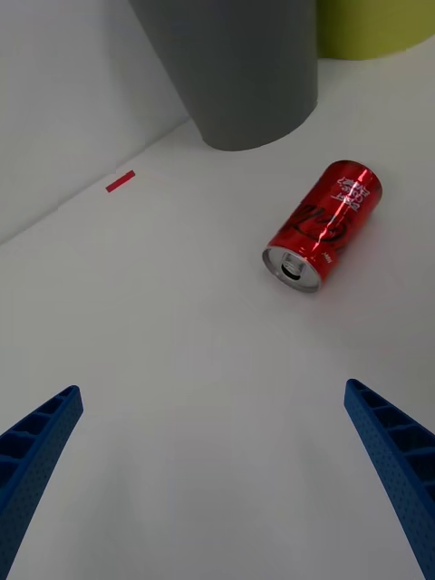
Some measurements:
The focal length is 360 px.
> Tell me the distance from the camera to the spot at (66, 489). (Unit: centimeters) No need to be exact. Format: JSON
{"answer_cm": 27}
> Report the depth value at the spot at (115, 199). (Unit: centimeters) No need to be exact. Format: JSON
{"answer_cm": 47}
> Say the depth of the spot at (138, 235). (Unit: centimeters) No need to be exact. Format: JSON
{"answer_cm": 41}
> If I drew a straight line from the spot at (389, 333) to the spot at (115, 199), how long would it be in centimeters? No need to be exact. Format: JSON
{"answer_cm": 37}
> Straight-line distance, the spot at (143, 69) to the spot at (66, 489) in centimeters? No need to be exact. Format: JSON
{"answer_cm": 48}
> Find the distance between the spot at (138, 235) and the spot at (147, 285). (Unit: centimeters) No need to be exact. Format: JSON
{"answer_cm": 8}
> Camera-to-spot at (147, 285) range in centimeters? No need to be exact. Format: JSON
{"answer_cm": 36}
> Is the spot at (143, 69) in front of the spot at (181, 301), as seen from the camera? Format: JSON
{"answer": false}
